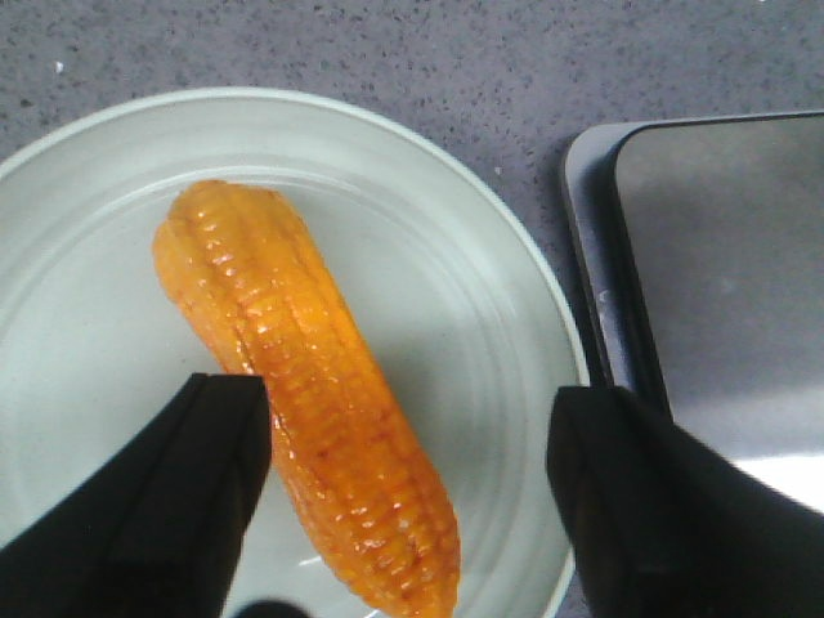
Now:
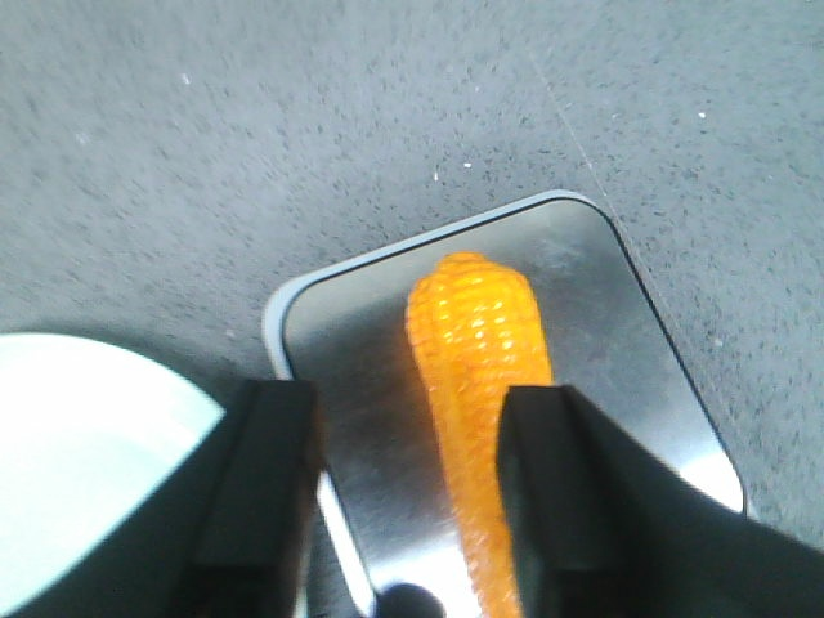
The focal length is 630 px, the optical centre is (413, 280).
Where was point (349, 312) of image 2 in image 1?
[666, 171]
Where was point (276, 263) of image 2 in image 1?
[553, 113]
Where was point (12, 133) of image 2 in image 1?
out of view
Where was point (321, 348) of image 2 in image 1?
[636, 199]
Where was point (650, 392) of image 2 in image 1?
out of view
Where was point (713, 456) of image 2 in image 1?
out of view
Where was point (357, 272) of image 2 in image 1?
[681, 131]
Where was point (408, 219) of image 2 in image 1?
[687, 106]
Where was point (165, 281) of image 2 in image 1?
[441, 99]
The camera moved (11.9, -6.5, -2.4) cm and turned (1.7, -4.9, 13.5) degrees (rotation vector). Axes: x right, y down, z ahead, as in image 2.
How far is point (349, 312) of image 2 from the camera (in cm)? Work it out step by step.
Match in image 1: (666, 171)
Lens distortion: small
Without the rotation = (666, 171) rotated by (-1.7, 4.9, -13.5) degrees = (697, 122)
Parallax in x = 697 - 349 = 348 px
Pixels from centre = 697 - 413 = 284 px
Depth = (focal length × move right - pixels from centre × move ahead) / parallax = (630 × 11.9 - 284 × (-2.4)) / 348 = (7497 - (-681.6)) / 348 = 8178.6 / 348 = 23.5 cm
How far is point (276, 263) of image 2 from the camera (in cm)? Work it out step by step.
Match in image 1: (553, 113)
Lens distortion: small
Without the rotation = (553, 113) rotated by (-1.7, 4.9, -13.5) degrees = (567, 95)
Parallax in x = 567 - 276 = 291 px
Pixels from centre = 567 - 413 = 154 px
Depth = (focal length × move right - pixels from centre × move ahead) / parallax = (630 × 11.9 - 154 × (-2.4)) / 291 = (7497 - (-369.6)) / 291 = 7866.6 / 291 = 27.0 cm
